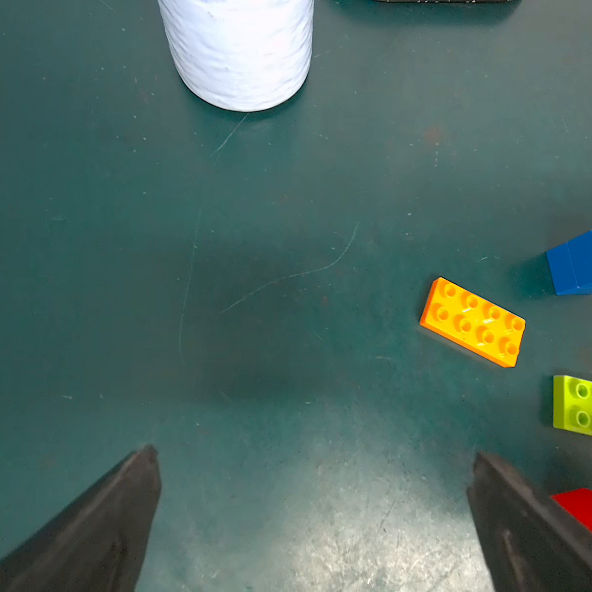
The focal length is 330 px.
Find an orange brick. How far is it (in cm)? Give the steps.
Pixel: (460, 315)
Endpoints: (428, 299), (519, 346)
Apparent span = sqrt((519 - 428)^2 + (346 - 299)^2) = 102 px
Real span: about 6.3 cm
Distance from the camera = focal length * real span / apparent span = 330 * 6.3 / 102 = 20.4 cm
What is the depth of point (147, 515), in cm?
8.9
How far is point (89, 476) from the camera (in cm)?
17.6
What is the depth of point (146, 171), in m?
0.222
